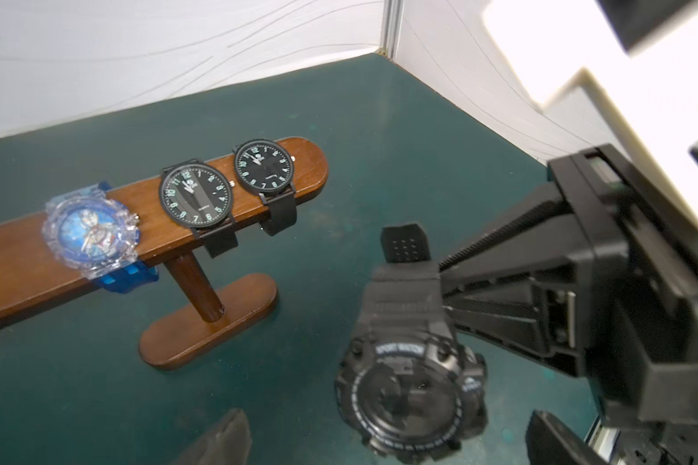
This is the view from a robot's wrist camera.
### Toward which side of the frame must the blue watch seen at (89, 230) be moved to get to the end black watch seen at (263, 159)? Say left or right.
right

### Does the blue watch seen at (89, 230) need to move down or up in the image so that it reaches the end black watch seen at (263, 159)?
up

